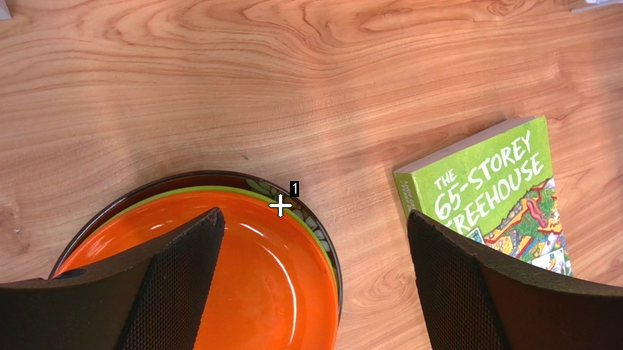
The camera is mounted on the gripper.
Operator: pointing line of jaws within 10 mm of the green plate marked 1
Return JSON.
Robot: {"estimate": false}
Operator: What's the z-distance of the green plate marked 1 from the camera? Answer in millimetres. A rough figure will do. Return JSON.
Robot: {"estimate_mm": 179}
